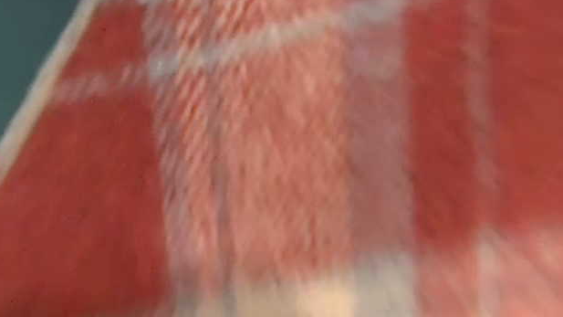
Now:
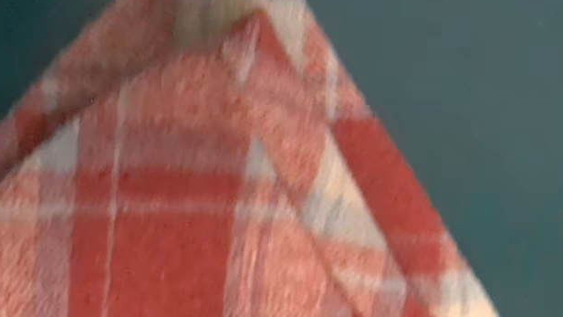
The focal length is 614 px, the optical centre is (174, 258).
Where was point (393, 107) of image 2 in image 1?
out of view
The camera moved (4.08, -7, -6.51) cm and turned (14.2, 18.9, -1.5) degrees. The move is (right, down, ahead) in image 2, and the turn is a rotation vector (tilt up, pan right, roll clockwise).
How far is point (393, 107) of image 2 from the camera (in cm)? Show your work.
Match in image 1: out of view, so can't triangulate
Estimated depth ≈ 21.8 cm
